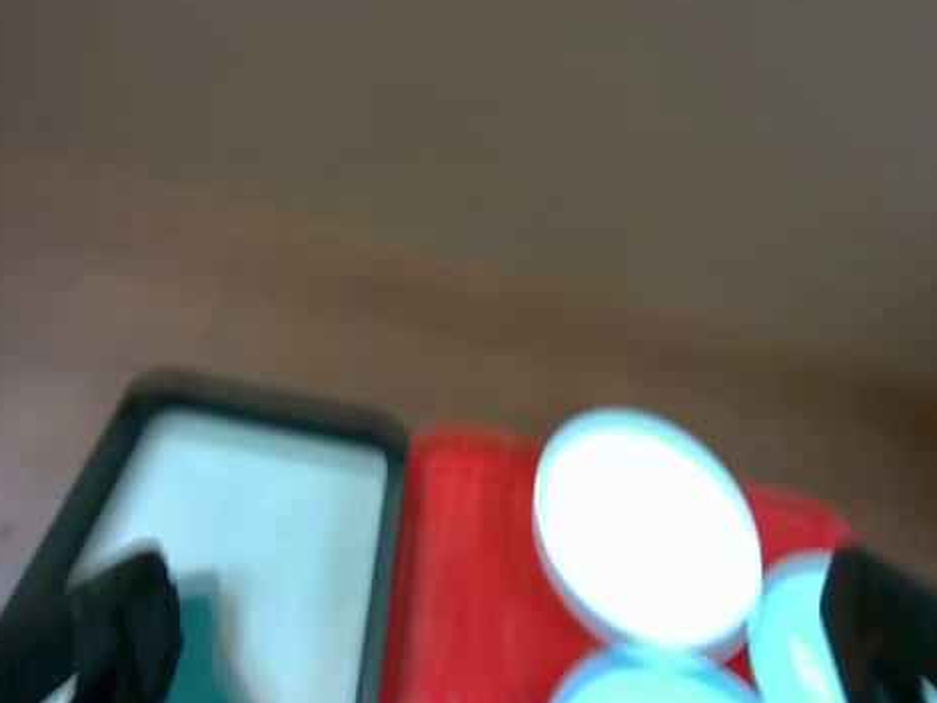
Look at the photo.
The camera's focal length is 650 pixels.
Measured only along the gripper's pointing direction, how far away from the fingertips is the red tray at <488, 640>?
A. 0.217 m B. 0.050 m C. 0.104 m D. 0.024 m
A
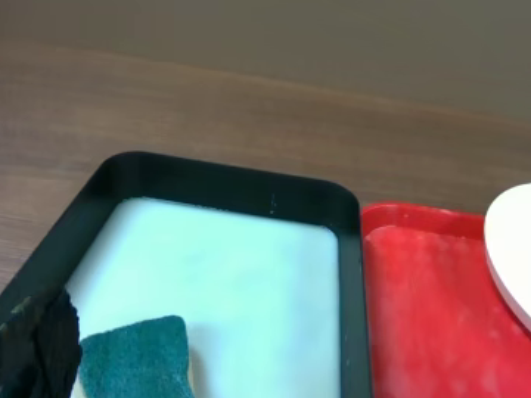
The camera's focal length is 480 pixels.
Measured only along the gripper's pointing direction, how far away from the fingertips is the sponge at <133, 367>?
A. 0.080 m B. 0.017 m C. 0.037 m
A
